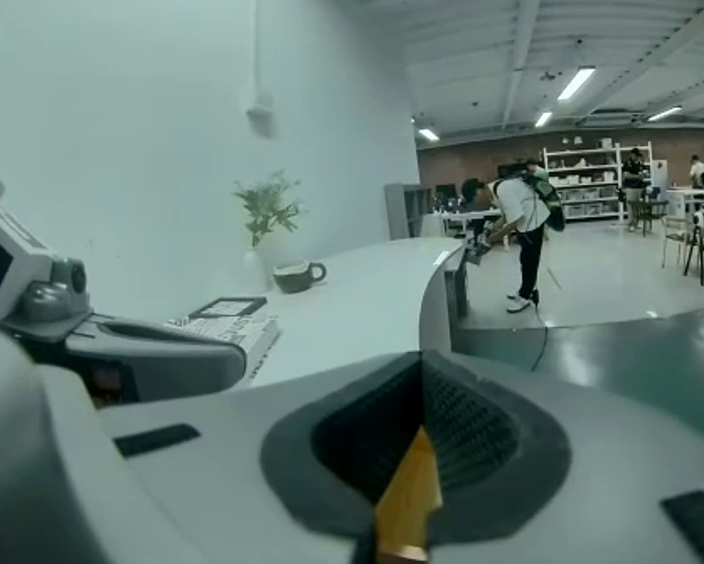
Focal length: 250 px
Which lies at a shorter distance from the camera: pixel (467,34) or pixel (285,103)? Tell me briefly. pixel (285,103)
From where this photo was taken, how far away is pixel (310,265) in meters? Tell me briefly. About 0.7 metres from the camera.
Estimate how far from the lens pixel (570,180) is. [meters] Tell me briefly. Looks like 3.3 metres.
At what distance from the camera does pixel (585,182) appear in meters? Answer in a sentence. It's roughly 3.2 metres from the lens.
